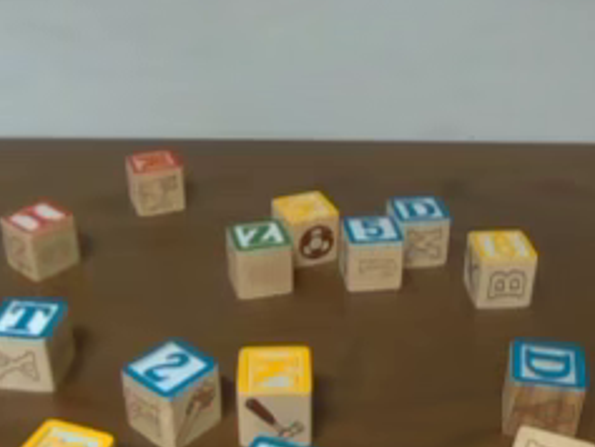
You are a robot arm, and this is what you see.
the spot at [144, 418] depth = 341 mm
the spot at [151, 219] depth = 518 mm
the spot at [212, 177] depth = 575 mm
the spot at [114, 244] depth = 493 mm
